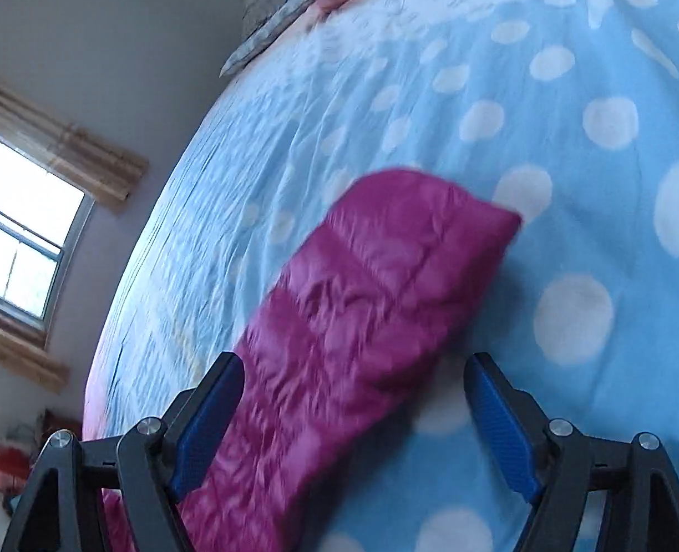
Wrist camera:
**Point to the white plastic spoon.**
I don't see a white plastic spoon.

**Quick one: depth of the blue dotted blanket seen at (626, 214)? No need to be exact.**
about 0.10 metres

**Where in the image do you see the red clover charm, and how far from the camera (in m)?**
I can't tell, because I don't see any red clover charm.

